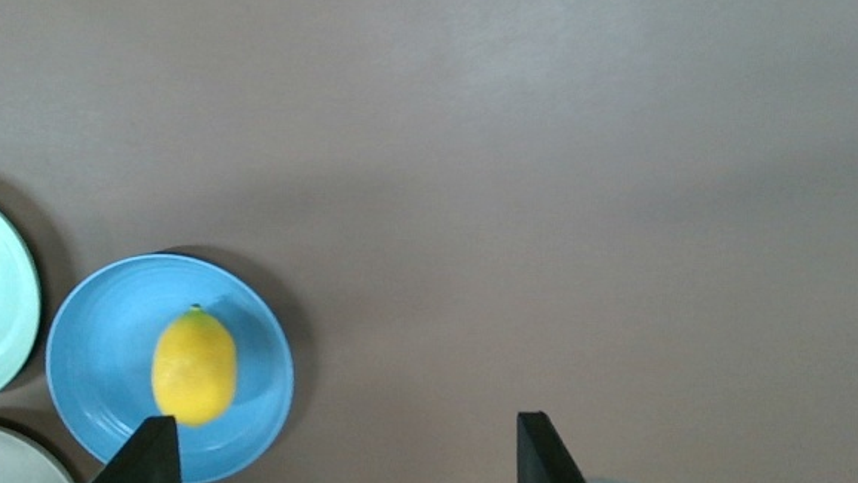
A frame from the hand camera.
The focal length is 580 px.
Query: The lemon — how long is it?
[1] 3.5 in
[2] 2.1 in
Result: [1] 3.5 in
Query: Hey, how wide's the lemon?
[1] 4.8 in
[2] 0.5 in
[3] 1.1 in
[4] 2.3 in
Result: [4] 2.3 in
